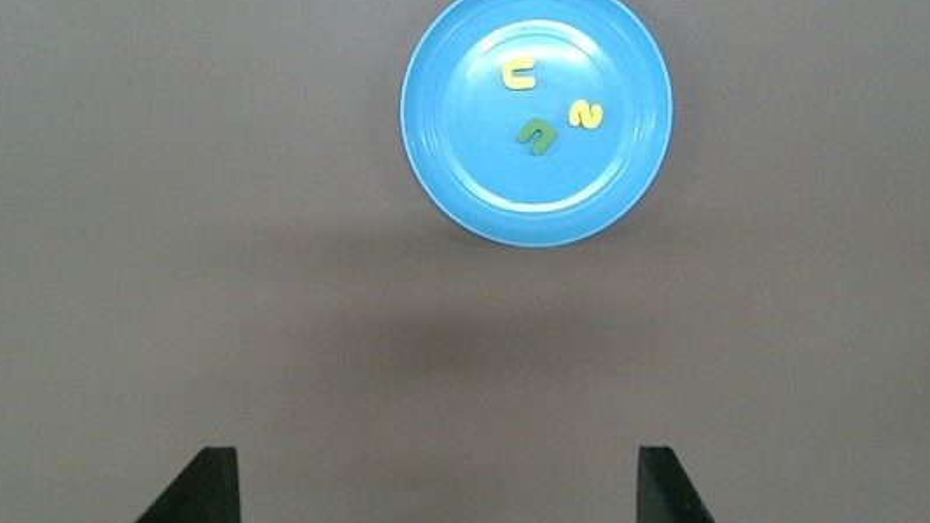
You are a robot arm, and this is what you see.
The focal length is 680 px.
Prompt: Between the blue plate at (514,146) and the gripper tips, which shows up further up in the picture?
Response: The blue plate at (514,146).

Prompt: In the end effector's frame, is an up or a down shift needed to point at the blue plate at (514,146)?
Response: Up.

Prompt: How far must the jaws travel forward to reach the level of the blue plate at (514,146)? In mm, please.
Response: 358 mm.

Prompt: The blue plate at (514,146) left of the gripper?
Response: No.

